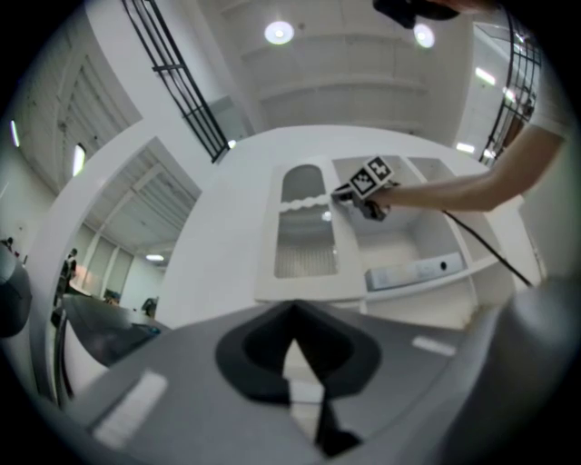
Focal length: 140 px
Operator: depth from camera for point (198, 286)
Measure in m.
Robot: About 0.702 m
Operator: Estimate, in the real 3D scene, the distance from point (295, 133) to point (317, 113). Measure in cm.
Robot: About 320.5 cm
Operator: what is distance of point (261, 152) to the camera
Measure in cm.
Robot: About 148.3 cm
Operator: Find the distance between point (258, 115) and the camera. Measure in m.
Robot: About 3.114 m
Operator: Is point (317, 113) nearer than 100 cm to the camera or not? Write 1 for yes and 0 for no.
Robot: 0
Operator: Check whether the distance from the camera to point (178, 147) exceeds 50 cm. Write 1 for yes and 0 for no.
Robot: 1
